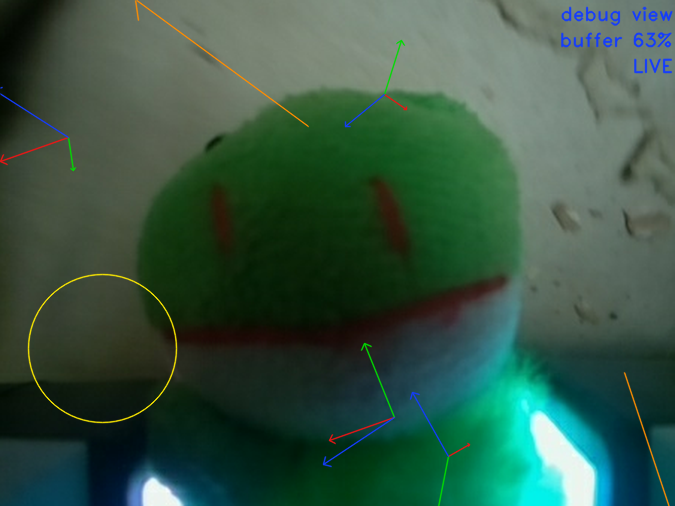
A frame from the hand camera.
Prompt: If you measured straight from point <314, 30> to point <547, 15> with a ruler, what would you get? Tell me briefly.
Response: Best guess: 30 mm.

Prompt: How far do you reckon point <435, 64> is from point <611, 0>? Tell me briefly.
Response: Close to 24 mm.

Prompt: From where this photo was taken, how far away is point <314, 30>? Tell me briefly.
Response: 64 mm or so.

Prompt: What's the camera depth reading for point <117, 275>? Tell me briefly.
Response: It's about 73 mm away.

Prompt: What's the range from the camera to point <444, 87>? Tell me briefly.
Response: Estimated at 64 mm.

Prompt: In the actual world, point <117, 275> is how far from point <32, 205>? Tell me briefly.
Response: The distance is about 17 mm.

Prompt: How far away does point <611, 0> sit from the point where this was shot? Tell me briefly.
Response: It's roughly 60 mm from the lens.

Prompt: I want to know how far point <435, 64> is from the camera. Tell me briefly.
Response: 64 mm, roughly.

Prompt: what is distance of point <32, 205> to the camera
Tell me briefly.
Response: It's roughly 72 mm from the lens.

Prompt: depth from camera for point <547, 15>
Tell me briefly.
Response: 61 mm, roughly.

